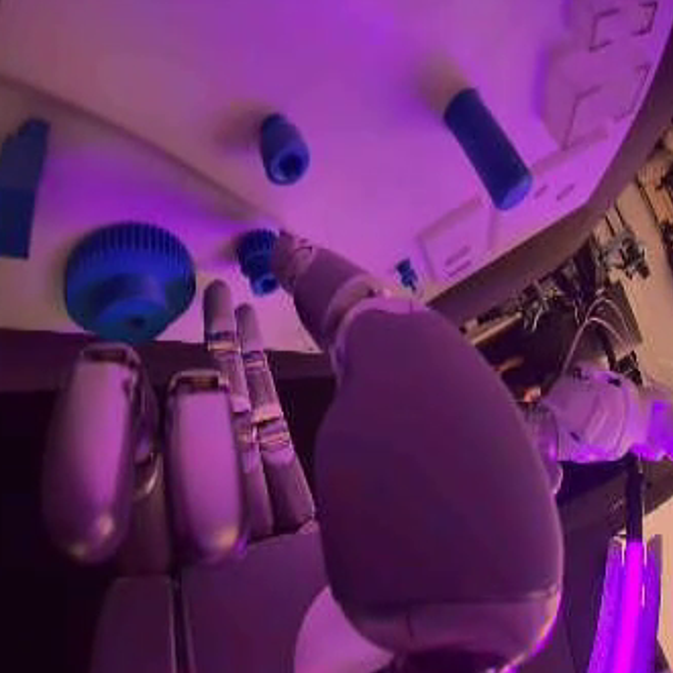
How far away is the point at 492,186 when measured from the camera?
8.3 centimetres

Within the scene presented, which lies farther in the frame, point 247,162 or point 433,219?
point 433,219

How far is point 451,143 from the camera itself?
11.1 cm

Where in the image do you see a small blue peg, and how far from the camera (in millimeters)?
[257,253], 116 millimeters

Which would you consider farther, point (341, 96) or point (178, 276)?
point (178, 276)

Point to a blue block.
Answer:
[19, 188]

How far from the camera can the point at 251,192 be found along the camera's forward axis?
0.10 m

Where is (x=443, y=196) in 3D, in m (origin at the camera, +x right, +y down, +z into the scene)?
(0.064, -0.068, 0.153)

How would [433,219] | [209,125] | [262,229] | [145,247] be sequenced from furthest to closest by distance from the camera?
[433,219] → [262,229] → [145,247] → [209,125]

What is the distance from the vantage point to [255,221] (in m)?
0.11

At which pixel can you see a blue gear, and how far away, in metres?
[131,280], 0.088 metres

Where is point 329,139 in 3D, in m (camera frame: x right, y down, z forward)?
(-0.002, -0.056, 0.089)

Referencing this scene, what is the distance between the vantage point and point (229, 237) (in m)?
0.12

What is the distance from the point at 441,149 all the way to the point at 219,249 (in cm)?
10.9

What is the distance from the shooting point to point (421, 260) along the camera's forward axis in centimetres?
23.0

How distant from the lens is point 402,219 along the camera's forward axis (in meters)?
0.16

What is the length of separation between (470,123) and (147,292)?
0.13m

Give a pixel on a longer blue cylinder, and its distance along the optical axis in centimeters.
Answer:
(492, 149), 8.0 centimeters

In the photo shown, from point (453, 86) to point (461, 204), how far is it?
9.8 cm

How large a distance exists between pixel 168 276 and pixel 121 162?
0.148 ft

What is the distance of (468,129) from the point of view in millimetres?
85
